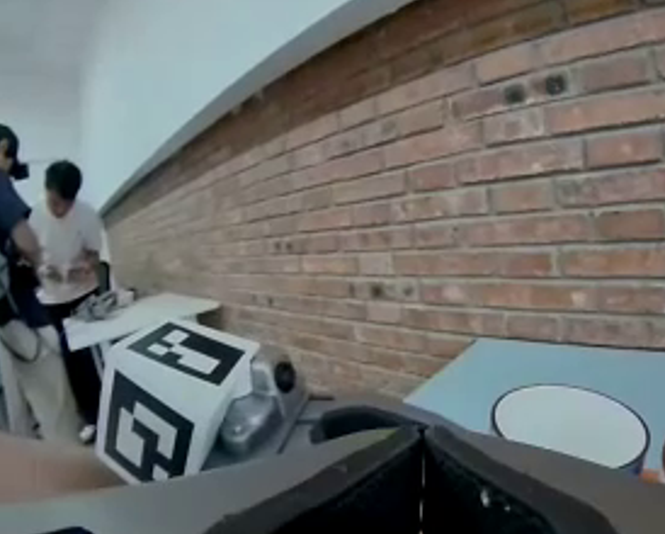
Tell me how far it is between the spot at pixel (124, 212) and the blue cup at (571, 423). approximately 312.8 cm
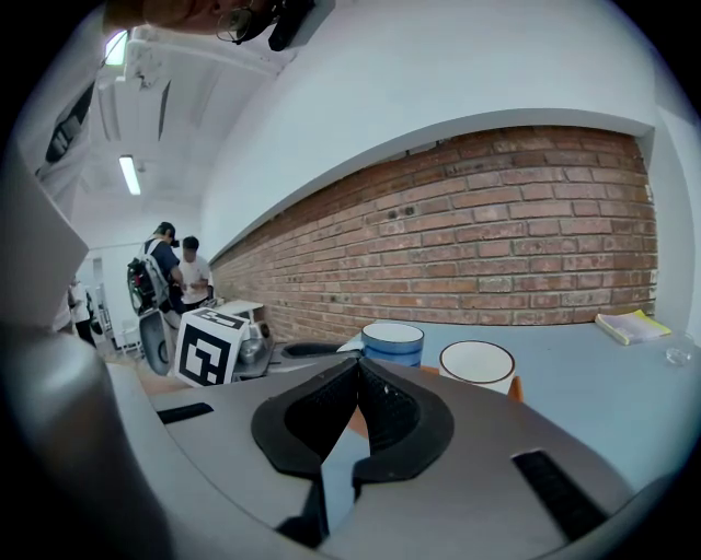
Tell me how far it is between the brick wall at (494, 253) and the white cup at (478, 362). approximately 46.4 cm
